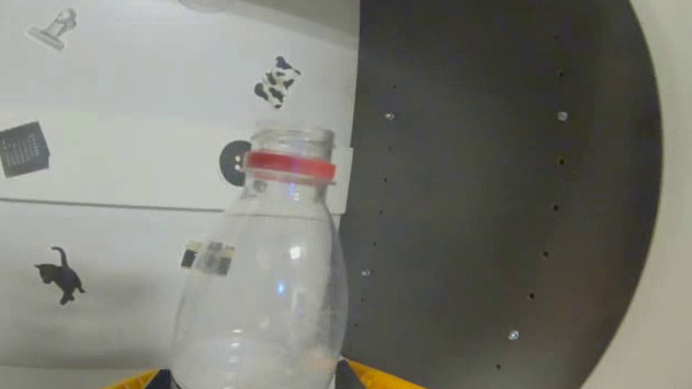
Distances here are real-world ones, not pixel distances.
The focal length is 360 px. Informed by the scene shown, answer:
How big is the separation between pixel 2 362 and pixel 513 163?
453mm

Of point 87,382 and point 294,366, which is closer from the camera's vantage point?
point 294,366

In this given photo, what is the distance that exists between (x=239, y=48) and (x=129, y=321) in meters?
0.28

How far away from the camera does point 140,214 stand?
23.1 centimetres

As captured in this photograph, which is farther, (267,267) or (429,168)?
(429,168)

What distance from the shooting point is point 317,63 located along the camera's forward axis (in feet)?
1.06

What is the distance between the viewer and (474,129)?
0.25 metres

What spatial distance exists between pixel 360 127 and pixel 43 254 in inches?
12.45

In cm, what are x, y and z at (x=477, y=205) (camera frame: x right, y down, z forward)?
(9.9, 0.9, 24.8)

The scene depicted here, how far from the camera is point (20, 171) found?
0.17 m

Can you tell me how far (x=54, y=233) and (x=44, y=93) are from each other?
122 mm

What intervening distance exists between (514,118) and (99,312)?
359 mm

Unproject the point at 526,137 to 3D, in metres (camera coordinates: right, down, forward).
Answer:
(0.129, -0.043, 0.218)

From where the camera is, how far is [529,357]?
0.19 m

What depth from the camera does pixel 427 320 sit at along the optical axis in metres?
0.27

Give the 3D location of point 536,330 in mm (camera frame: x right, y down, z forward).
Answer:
(135, 99, 194)

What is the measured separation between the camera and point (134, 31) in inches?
8.29

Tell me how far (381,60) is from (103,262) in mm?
328

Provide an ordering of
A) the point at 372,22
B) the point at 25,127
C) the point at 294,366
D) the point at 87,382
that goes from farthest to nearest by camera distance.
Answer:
the point at 372,22 > the point at 87,382 > the point at 25,127 > the point at 294,366

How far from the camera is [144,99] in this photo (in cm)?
22.4

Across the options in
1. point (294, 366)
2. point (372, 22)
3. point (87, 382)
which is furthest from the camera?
point (372, 22)

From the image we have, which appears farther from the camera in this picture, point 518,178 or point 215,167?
point 215,167

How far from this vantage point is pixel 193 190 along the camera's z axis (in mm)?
256
